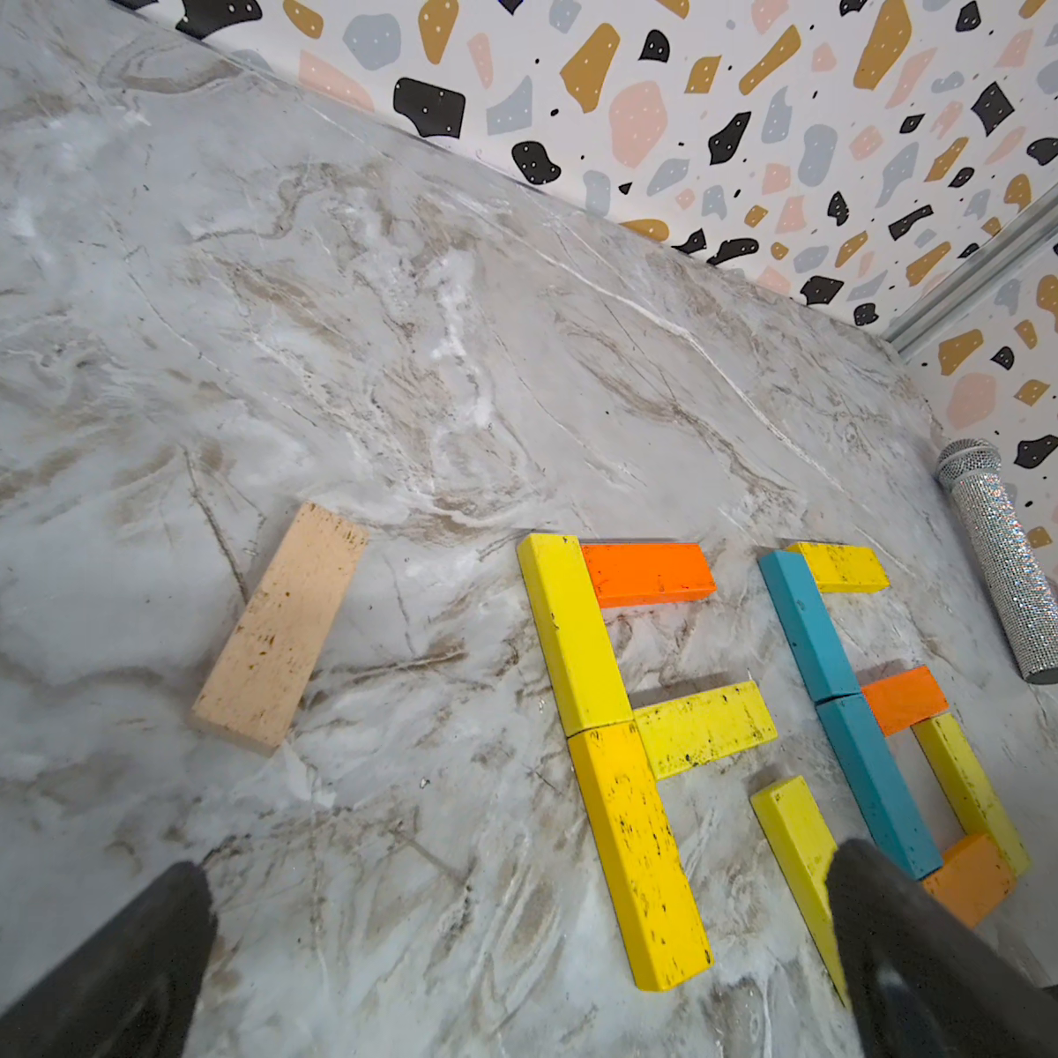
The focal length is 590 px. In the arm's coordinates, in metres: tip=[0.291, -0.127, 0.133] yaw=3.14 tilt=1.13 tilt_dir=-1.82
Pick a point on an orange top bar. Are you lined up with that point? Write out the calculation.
Orange top bar: pixel (647, 573)
Going straight down, the gripper lands at: (315, 936)
Gap right in the picture ≈ 0.144 m
Gap up in the picture ≈ 0.156 m
Picture right, in the arm's axes = (cos(yaw), sin(yaw)) = (cos(3.14), sin(3.14)) = (-1.000, 0.002)
Picture up, in the arm's axes = (-sin(yaw), cos(yaw)) = (-0.002, -1.000)
Move = gap right · picture right + gap up · picture up = 0.144 · (-1.000, 0.002) + 0.156 · (-0.002, -1.000) = (-0.144, -0.156) m
Target = tip + move = (0.291, -0.127) + (-0.144, -0.156) = (0.147, -0.283) m
Distance to move = √((-0.144)² + (-0.156)²) = 0.212 m
Lined up (within 0.02 m)? 0.212 ≥ 0.02, so no
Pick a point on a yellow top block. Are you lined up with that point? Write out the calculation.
Yellow top block: pixel (843, 565)
Going straight down, the gripper lands at: (315, 936)
Gap right in the picture ≈ 0.322 m
Gap up in the picture ≈ 0.211 m
Picture right, in the arm's axes = (cos(yaw), sin(yaw)) = (cos(3.14), sin(3.14)) = (-1.000, 0.002)
Picture up, in the arm's axes = (-sin(yaw), cos(yaw)) = (-0.002, -1.000)
Move = gap right · picture right + gap up · picture up = 0.322 · (-1.000, 0.002) + 0.211 · (-0.002, -1.000) = (-0.322, -0.210) m
Target = tip + move = (0.291, -0.127) + (-0.322, -0.210) = (-0.031, -0.337) m
Distance to move = √((-0.322)² + (-0.210)²) = 0.384 m
Lined up (within 0.02 m)? 0.384 ≥ 0.02, so no
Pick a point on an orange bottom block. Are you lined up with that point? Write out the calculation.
Orange bottom block: pixel (971, 879)
Going straight down, the gripper lands at: (315, 936)
Gap right in the picture ≈ 0.346 m
Gap up in the picture ≈ 0.032 m
Picture right, in the arm's axes = (cos(yaw), sin(yaw)) = (cos(3.14), sin(3.14)) = (-1.000, 0.002)
Picture up, in the arm's axes = (-sin(yaw), cos(yaw)) = (-0.002, -1.000)
Move = gap right · picture right + gap up · picture up = 0.346 · (-1.000, 0.002) + 0.032 · (-0.002, -1.000) = (-0.346, -0.031) m
Target = tip + move = (0.291, -0.127) + (-0.346, -0.031) = (-0.055, -0.158) m
Distance to move = √((-0.346)² + (-0.031)²) = 0.347 m
Lined up (within 0.02 m)? 0.347 ≥ 0.02, so no
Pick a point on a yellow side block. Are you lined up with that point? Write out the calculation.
Yellow side block: pixel (965, 787)
Going straight down, the gripper lands at: (315, 936)
Gap right in the picture ≈ 0.377 m
Gap up in the picture ≈ 0.080 m
Picture right, in the arm's axes = (cos(yaw), sin(yaw)) = (cos(3.14), sin(3.14)) = (-1.000, 0.002)
Picture up, in the arm's axes = (-sin(yaw), cos(yaw)) = (-0.002, -1.000)
Move = gap right · picture right + gap up · picture up = 0.377 · (-1.000, 0.002) + 0.080 · (-0.002, -1.000) = (-0.377, -0.079) m
Target = tip + move = (0.291, -0.127) + (-0.377, -0.079) = (-0.086, -0.206) m
Distance to move = √((-0.377)² + (-0.079)²) = 0.385 m
Lined up (within 0.02 m)? 0.385 ≥ 0.02, so no
